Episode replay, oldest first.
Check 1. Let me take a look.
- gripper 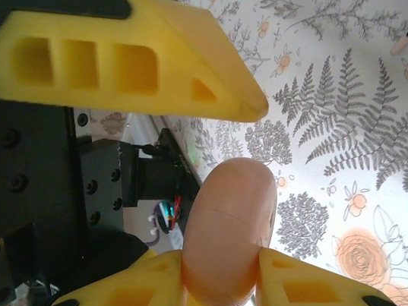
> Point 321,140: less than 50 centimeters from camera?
yes
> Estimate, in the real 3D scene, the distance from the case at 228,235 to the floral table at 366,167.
18.2 centimeters
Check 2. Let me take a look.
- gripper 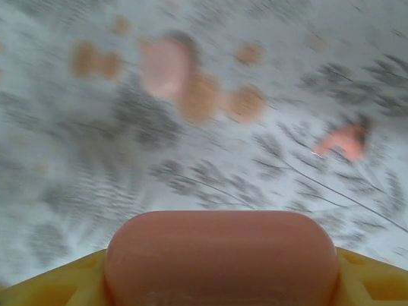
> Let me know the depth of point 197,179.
24.0 centimeters
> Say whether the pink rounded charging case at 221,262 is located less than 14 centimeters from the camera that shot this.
yes
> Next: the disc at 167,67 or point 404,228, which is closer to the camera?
point 404,228
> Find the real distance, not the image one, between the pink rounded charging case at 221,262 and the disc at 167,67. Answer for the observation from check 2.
19.2 centimeters
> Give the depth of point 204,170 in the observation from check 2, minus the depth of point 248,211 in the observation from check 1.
15.5 centimeters
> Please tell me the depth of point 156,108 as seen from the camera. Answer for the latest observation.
26.1 centimeters
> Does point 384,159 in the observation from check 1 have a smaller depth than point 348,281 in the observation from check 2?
no
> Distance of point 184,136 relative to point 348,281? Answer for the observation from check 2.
19.0 centimeters
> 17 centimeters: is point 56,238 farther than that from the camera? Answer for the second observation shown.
yes
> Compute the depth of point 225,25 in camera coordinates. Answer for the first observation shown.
39.5 centimeters
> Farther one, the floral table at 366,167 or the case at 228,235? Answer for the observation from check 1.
the floral table
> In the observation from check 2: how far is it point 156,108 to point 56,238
18.5 centimeters
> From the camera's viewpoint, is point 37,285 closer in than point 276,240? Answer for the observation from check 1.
yes
